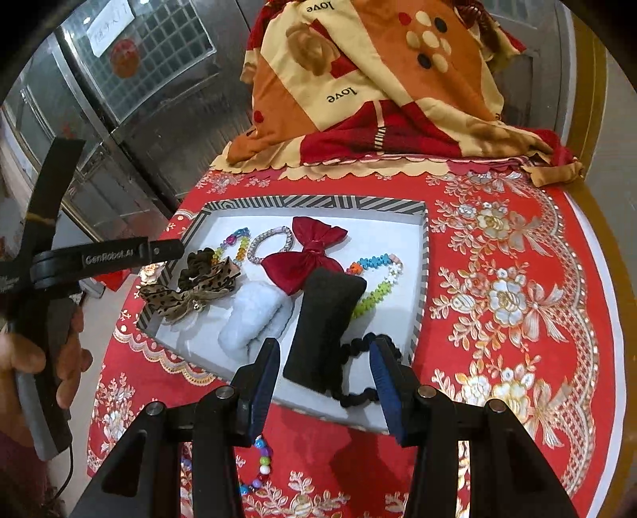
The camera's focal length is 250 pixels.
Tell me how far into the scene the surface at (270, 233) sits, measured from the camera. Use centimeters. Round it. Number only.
32
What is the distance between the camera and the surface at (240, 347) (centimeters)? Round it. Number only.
21
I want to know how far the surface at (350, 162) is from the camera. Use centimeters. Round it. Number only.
37
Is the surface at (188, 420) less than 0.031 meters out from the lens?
no
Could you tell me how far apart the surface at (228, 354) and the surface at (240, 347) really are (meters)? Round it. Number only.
0.02
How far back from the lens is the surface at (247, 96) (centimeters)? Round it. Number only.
55
